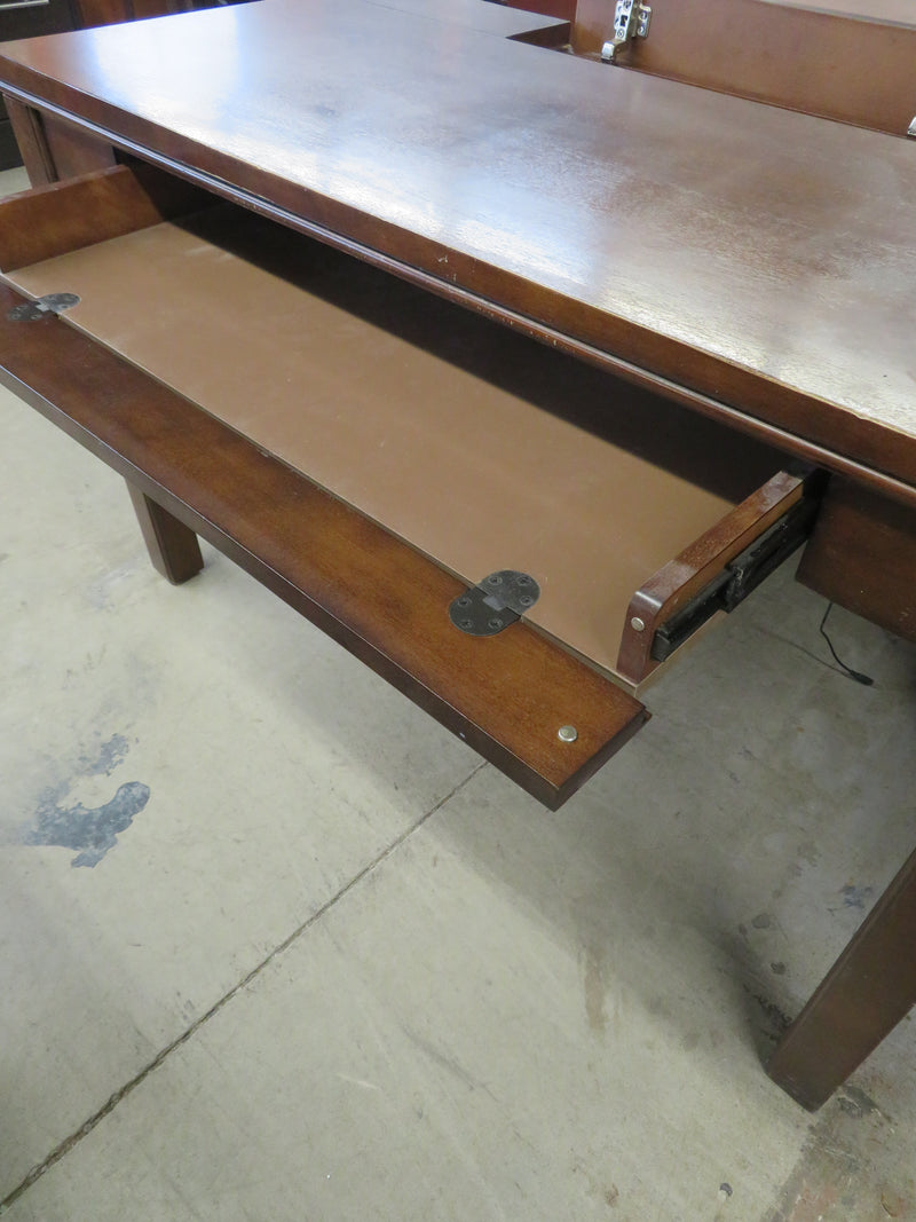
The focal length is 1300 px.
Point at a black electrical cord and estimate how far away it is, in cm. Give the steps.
Location: (839, 662)
Endpoints: (823, 614), (863, 686)
Span in pixels = sqrt((863 - 823)**2 + (686 - 614)**2) = 82 px
Real span ~ 10.1 cm
Depth = focal length * real span / span in pixels = 1300 * 10.1 / 82 = 160.1 cm
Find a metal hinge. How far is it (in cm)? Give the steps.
Location: (494, 602)
Endpoints: (453, 623), (536, 582)
Span in pixels = sqrt((536 - 453)**2 + (623 - 582)**2) = 93 px
Real span ~ 7.4 cm
Depth = focal length * real span / span in pixels = 1300 * 7.4 / 93 = 103.4 cm
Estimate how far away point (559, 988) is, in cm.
129.8
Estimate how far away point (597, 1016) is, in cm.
127.8
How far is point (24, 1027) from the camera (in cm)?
126.8
